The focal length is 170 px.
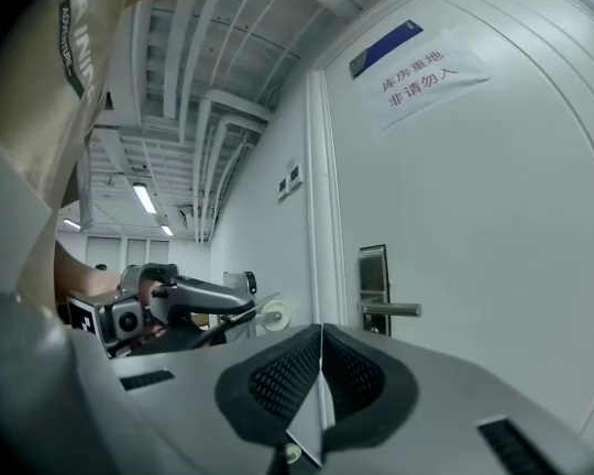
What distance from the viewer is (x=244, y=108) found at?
1.039 meters

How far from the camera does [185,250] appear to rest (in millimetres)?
4679

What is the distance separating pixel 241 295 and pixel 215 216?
335.0cm

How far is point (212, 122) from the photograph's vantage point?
3.963 ft

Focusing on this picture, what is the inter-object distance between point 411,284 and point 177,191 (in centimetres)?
357.6

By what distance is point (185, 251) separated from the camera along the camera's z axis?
467.0cm

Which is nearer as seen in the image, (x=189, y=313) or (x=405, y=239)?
(x=189, y=313)

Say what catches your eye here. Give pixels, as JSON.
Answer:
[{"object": "paper sign", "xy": [419, 73]}]

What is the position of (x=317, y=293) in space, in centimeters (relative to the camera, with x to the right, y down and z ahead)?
(5.8, 16.4, 47.2)

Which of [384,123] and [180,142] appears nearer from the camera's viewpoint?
[384,123]

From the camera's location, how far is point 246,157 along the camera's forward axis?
1.664 m

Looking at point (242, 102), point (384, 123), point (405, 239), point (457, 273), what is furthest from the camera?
point (242, 102)

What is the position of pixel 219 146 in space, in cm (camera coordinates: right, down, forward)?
(-73.4, -83.5, 140.7)

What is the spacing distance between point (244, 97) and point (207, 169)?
3.225ft

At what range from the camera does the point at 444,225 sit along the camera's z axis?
0.224 meters

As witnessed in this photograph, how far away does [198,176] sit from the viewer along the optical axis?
1855 mm

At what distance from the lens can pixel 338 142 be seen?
0.486 metres

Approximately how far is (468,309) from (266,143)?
1.350 metres
